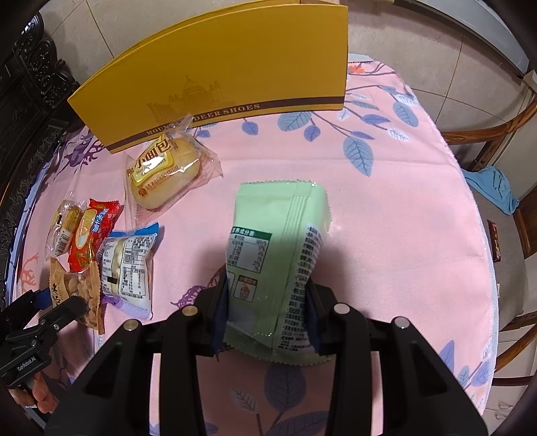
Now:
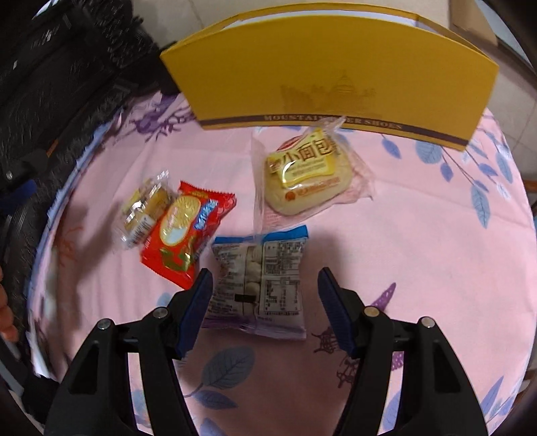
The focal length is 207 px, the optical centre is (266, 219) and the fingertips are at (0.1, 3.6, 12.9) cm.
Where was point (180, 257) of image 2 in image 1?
[86, 256]
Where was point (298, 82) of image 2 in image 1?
[158, 97]
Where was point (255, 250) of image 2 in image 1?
[123, 242]
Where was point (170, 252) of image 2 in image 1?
[81, 253]
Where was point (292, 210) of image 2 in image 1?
[153, 203]
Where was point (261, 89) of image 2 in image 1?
[137, 110]
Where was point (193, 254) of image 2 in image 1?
[93, 252]
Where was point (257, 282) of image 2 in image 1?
[119, 267]
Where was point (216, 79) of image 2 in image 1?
[107, 111]
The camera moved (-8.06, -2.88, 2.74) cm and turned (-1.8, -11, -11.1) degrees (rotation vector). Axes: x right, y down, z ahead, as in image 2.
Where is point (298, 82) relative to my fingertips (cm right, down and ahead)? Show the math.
Same point in image 1: (158, 97)
Lens distortion: too large to triangulate
Depth by eye ≈ 15.2 cm
Right of the camera ≈ 2.8 cm
Down from the camera ≈ -12.2 cm
Offset = (right, down, depth) - fingertips = (2.8, -12.2, 15.2) - (0.1, 3.6, 12.9) = (2.7, -15.8, 2.3) cm
Between the fingers? no
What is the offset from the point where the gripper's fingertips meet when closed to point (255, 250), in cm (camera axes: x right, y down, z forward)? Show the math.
Same point in image 1: (123, 242)
Lens distortion: too large to triangulate
Depth by eye ≈ 13.6 cm
Right of the camera = (x - centre x) · depth / focal length = (255 - 266) · 13.6 / 207 = -0.7 cm
Down from the camera = (y - centre y) · depth / focal length = (250 - 219) · 13.6 / 207 = 2.0 cm
Offset = (right, down, depth) - fingertips = (-0.7, 2.0, 13.6) - (0.1, 3.6, 12.9) = (-0.8, -1.6, 0.7) cm
Between the fingers? maybe
